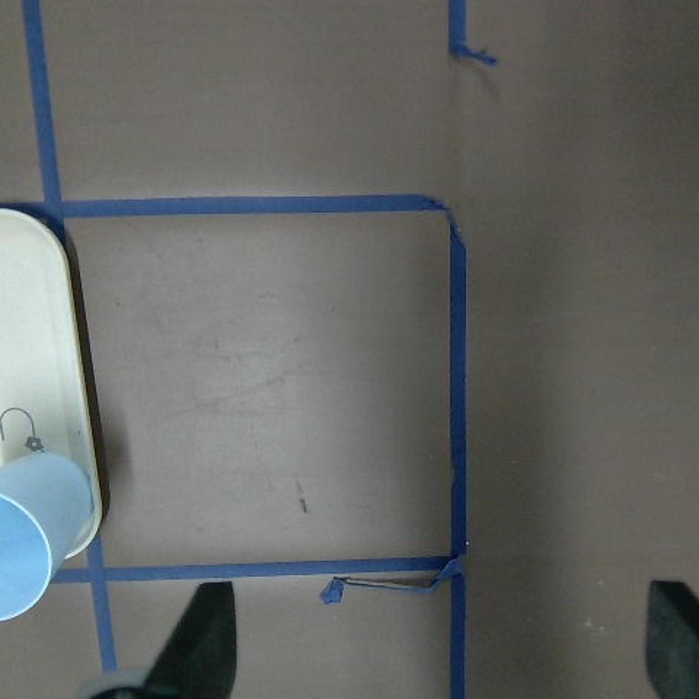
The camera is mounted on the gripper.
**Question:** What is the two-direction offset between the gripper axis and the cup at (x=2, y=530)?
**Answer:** 256 mm left / 81 mm down

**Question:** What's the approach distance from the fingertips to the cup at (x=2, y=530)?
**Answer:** 244 mm

